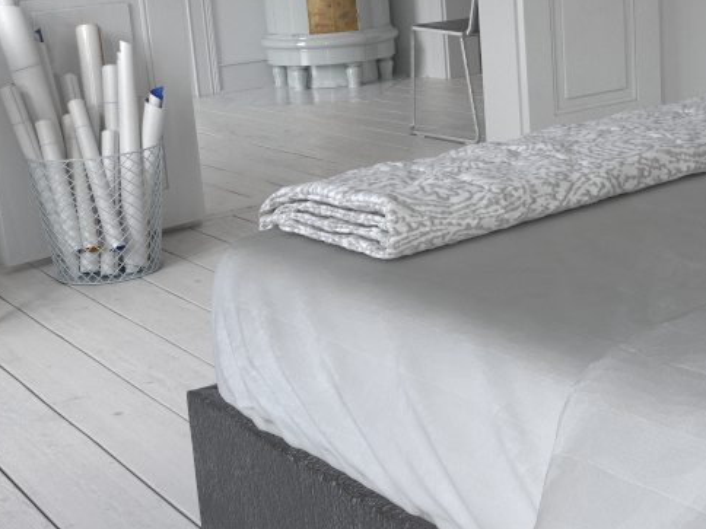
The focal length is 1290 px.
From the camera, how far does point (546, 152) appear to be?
62.9 inches

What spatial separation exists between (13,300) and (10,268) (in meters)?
0.36

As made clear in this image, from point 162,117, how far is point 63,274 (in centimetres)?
52

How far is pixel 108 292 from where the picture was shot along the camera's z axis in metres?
3.44

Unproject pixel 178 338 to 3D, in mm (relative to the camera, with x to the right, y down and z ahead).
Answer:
(-397, 170, 2990)

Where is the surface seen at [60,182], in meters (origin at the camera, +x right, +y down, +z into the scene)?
(-0.76, -0.21, 3.43)

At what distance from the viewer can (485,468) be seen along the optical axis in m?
1.14

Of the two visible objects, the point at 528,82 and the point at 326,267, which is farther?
the point at 528,82

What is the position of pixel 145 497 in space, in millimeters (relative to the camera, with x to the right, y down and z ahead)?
(-342, 385, 2167)

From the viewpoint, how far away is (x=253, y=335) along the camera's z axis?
149cm

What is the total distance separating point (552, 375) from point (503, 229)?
0.41 m

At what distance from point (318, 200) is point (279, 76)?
6.01 metres

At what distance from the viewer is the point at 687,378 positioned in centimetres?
99

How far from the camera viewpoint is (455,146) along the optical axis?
5130 mm

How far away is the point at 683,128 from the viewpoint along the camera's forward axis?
5.41ft

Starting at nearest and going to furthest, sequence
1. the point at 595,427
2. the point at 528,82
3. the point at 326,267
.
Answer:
the point at 595,427 → the point at 326,267 → the point at 528,82

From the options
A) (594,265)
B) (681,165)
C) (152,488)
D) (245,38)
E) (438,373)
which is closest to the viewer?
(438,373)

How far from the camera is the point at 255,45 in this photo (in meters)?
7.49

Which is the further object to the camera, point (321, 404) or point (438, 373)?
point (321, 404)

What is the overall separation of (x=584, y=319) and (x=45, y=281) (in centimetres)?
266

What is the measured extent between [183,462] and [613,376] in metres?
1.38

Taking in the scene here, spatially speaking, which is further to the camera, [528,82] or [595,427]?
[528,82]

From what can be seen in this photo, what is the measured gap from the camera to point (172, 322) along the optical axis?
312 centimetres
